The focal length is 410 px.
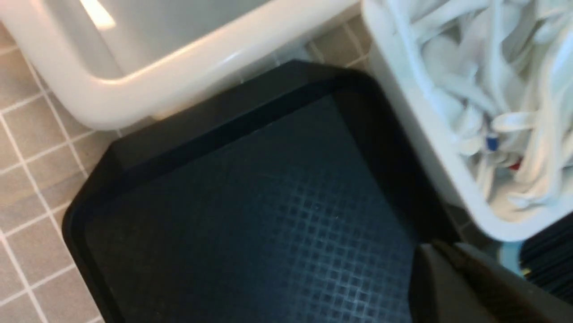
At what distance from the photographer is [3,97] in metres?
0.35

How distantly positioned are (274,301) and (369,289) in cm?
8.8

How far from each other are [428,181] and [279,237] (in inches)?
5.87

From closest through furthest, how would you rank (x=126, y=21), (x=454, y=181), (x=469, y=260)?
(x=469, y=260), (x=454, y=181), (x=126, y=21)

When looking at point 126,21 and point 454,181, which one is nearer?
point 454,181

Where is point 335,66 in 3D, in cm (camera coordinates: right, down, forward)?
(3.7, -9.3, 36.9)

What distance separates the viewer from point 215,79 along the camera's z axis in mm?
234

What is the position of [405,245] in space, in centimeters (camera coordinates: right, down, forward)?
(10.3, 7.1, 37.9)

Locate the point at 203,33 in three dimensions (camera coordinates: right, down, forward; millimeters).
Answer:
(-84, -125, 375)

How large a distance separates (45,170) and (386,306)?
0.32 metres

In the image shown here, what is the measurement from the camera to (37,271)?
0.33 meters

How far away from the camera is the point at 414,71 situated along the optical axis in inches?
12.07

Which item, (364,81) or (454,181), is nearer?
(454,181)

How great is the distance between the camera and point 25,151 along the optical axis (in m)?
0.34

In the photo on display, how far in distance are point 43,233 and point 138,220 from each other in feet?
0.25

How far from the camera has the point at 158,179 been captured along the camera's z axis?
0.35 metres

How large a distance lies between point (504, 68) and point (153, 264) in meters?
0.34

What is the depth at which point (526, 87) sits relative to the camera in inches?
13.42

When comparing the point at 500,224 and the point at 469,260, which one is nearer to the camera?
the point at 469,260

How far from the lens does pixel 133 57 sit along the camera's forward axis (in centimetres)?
36.4

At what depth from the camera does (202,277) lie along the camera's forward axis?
350 mm

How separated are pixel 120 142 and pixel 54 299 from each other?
0.14 metres

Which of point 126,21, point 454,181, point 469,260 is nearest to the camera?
point 469,260
